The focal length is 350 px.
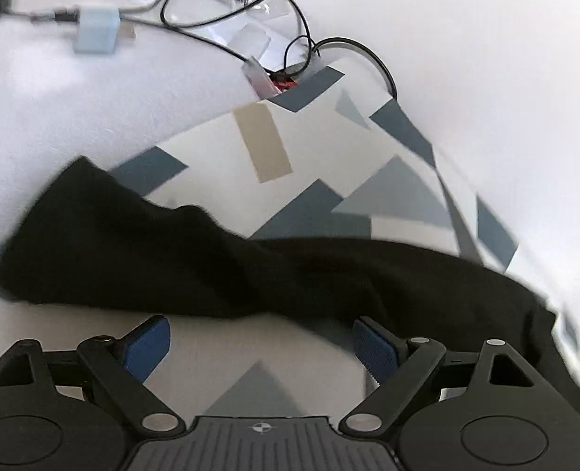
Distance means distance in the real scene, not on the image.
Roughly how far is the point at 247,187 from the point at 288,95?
15.7 centimetres

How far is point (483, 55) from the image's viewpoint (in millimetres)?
378

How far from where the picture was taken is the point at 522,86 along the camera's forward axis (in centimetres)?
37.4

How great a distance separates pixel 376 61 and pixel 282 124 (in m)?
0.242

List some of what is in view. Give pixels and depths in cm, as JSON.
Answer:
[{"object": "pale charger block", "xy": [95, 30], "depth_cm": 20.8}]

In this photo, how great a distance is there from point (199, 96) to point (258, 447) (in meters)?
0.267

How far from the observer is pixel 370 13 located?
41.1 cm

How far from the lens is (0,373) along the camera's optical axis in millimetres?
62

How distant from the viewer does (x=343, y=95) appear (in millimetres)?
401

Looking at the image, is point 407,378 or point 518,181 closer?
point 407,378

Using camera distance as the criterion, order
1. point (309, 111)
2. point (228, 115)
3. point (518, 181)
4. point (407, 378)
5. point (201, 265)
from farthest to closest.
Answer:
1. point (518, 181)
2. point (309, 111)
3. point (228, 115)
4. point (201, 265)
5. point (407, 378)

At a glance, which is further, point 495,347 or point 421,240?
point 421,240

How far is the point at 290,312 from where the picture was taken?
0.192 meters

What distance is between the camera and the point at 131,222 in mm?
167

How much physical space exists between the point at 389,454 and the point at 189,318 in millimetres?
136

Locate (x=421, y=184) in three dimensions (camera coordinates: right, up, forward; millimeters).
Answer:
(147, 56, 368)

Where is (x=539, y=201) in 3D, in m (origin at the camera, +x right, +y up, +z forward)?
(0.391, 0.053, 0.443)

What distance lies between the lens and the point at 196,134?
0.241 m
